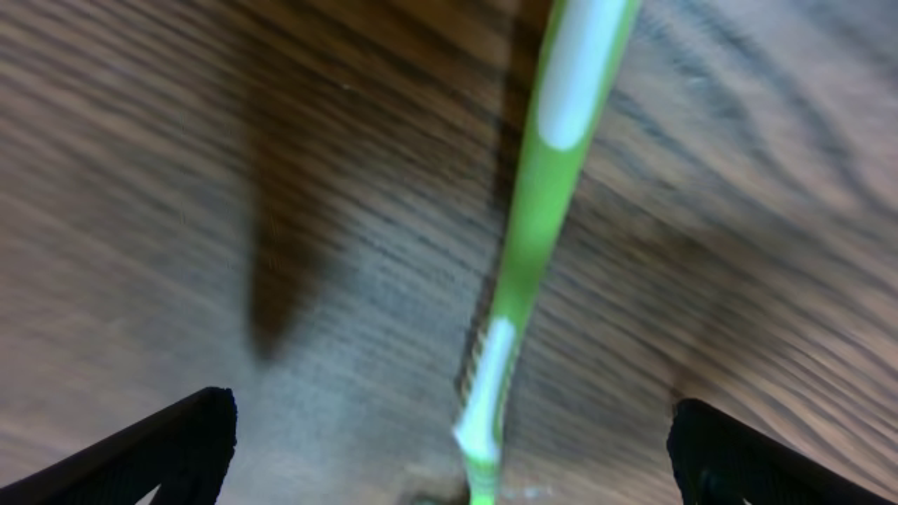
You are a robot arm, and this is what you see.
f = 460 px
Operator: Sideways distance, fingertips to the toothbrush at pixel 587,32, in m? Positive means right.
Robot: 0.02
